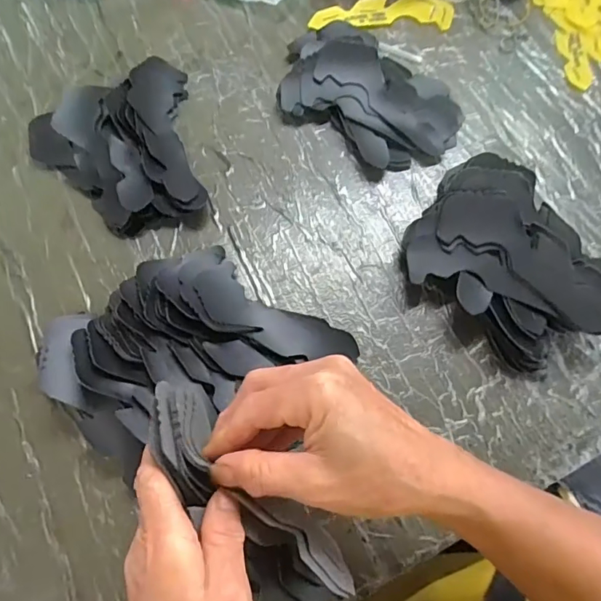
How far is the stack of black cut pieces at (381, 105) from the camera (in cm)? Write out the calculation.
Edges: (287, 46), (456, 144)
True span ≈ 18.3 cm
Span in the image = sqrt((456 - 287)^2 + (144 - 46)^2) = 195 px
Focal length ≈ 490 px
Depth = focal length * true span / span in the image = 490 * 18.3 / 195 = 46.0 cm
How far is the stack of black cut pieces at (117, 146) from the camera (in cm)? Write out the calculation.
Edges: (29, 148), (184, 148)
True span ≈ 14.0 cm
Span in the image = 184 - 29 = 155 px
Depth = focal length * true span / span in the image = 490 * 14.0 / 155 = 44.3 cm
